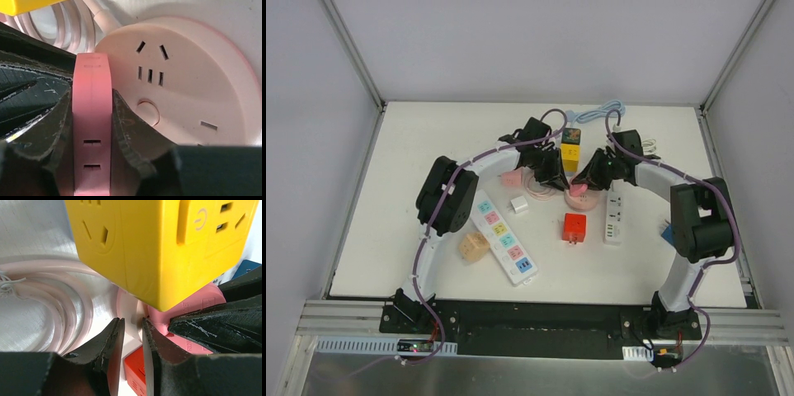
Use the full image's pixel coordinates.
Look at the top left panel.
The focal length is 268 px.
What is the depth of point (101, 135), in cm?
11.2
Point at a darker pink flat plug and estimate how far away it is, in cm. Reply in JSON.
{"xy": [93, 72], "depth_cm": 12.4}
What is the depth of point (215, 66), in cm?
11.8
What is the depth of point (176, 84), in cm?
13.4
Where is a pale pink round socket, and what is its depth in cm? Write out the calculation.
Position in the image: (192, 91)
Edge pixels: (123, 26), (255, 138)
Span in pixels = sqrt((255 - 123)^2 + (138 - 26)^2) = 173 px
Real span ≈ 8.5 cm
Depth = focal length * real span / span in pixels = 268 * 8.5 / 173 = 13.2 cm
